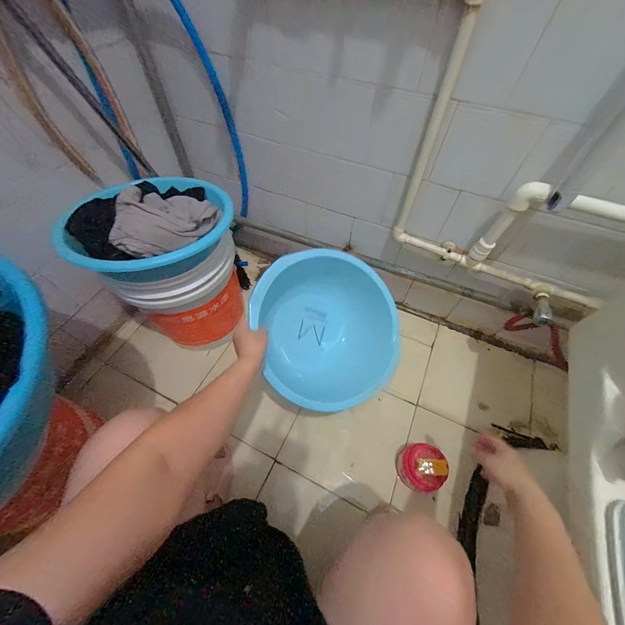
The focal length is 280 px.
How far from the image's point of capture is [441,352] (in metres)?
0.897

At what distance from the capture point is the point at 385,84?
53.1 centimetres

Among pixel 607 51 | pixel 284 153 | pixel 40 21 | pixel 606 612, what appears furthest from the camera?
pixel 284 153

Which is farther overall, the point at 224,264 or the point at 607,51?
the point at 224,264

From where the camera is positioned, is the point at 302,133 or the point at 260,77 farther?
the point at 302,133

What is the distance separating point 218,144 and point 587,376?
98.5 cm

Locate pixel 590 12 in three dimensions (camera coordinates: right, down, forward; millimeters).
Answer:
(370, -400, 368)

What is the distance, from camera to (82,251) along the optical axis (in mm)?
581

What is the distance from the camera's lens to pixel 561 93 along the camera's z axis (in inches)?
17.15

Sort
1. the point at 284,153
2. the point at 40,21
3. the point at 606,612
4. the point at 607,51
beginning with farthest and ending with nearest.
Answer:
1. the point at 284,153
2. the point at 40,21
3. the point at 607,51
4. the point at 606,612

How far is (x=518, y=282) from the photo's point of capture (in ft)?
2.190

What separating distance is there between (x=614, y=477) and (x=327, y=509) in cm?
54.0

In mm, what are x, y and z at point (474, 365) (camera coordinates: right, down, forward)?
(515, 167, 876)

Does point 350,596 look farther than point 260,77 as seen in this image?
No

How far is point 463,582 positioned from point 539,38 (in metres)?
0.722

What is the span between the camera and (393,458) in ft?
2.388

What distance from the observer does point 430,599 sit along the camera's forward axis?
0.963ft

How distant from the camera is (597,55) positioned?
39.3 centimetres

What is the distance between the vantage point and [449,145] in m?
0.543

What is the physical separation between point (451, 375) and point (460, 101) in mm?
701

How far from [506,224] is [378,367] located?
41.1 centimetres

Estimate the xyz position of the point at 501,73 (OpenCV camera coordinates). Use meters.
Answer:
(0.304, -0.385, 0.443)

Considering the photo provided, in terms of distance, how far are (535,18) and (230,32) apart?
53.1cm
